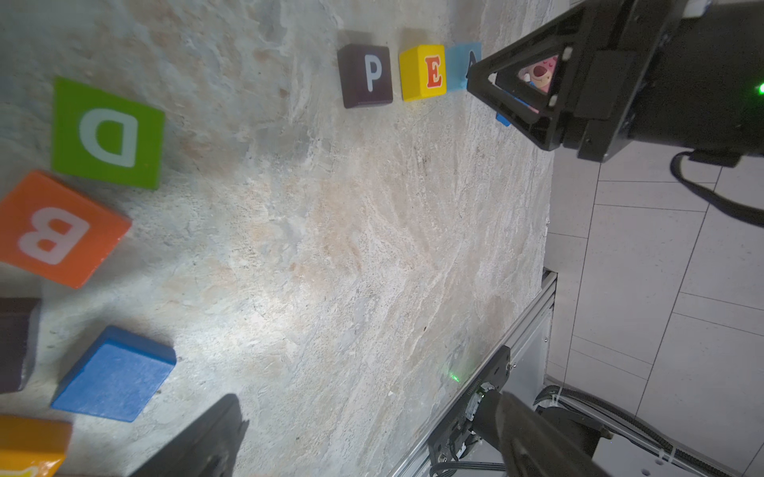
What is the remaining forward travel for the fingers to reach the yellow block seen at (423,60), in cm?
14.6 cm
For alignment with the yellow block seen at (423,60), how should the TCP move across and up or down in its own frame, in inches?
right 1.4 in, then up 4.5 in
